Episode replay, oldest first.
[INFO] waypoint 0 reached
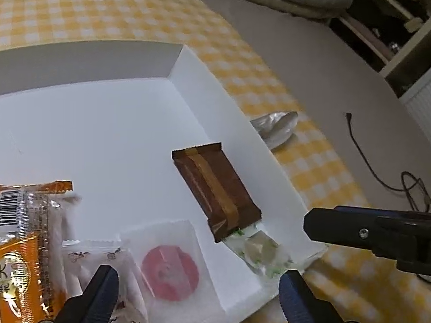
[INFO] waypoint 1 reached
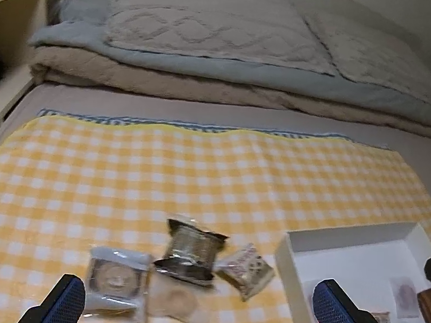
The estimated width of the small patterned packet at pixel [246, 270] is 6 cm.
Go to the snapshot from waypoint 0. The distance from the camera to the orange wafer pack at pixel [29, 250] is 13 cm.
